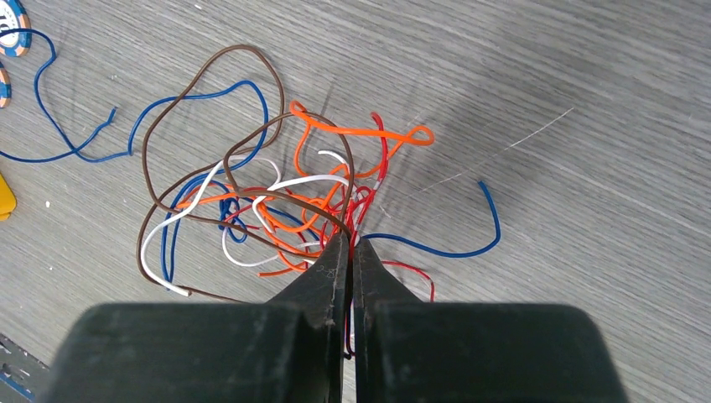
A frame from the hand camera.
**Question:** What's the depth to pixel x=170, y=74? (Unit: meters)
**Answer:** 0.206m

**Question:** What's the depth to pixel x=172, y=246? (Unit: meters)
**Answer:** 0.247m

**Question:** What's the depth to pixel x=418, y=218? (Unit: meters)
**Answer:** 0.186m

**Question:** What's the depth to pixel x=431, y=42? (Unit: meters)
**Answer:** 0.158m

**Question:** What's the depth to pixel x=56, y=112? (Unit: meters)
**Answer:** 0.243m

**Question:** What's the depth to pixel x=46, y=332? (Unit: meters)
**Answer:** 0.338m

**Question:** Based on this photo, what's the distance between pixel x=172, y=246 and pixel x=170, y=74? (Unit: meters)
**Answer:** 0.113m

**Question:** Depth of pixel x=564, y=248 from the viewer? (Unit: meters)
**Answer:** 0.168m

